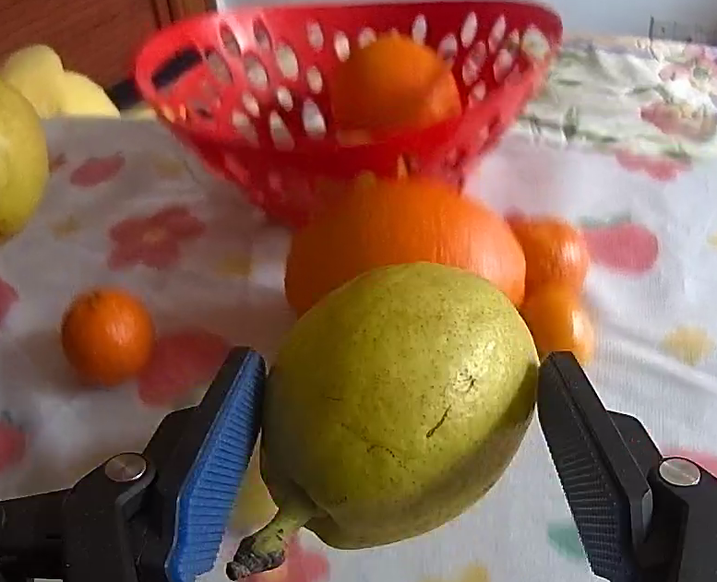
Input: When you look at this picture and think about how far things are from the camera, which would you say is nearer, the surface at column 470, row 421 or the surface at column 152, row 504?
Output: The surface at column 152, row 504.
Input: distance from camera to the surface at column 179, row 193 in millimetres? Roughly is fine.
Output: 371 millimeters.
Input: Find the distance between the surface at column 428, row 190 and the surface at column 179, row 193. (in millimetres) Roughly is fine.
Output: 219 millimeters.
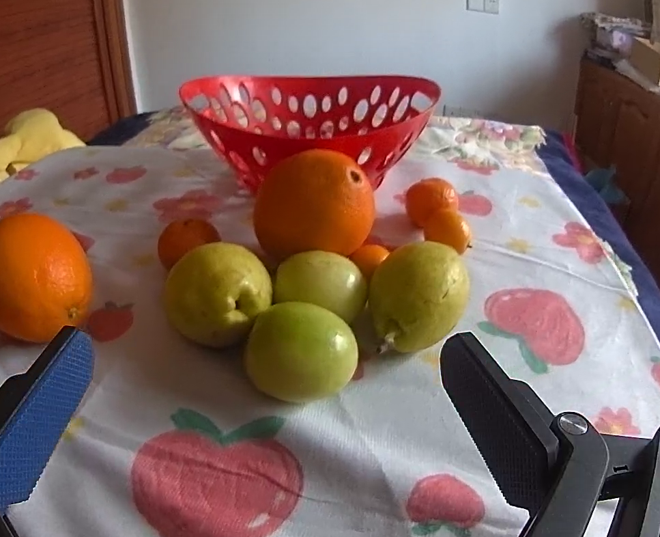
Input: When you look at this picture and think about how far things are from the camera, which would you say is nearer, the surface at column 97, row 92 or the surface at column 265, row 214?
Output: The surface at column 265, row 214.
Input: distance from camera to the surface at column 166, row 525 in millimetres? Roughly is fine.
Output: 149 millimeters.
Input: Find the distance between the surface at column 265, row 214 and the surface at column 166, row 525. (in millimetres) Roughly is fine.
Output: 194 millimeters.
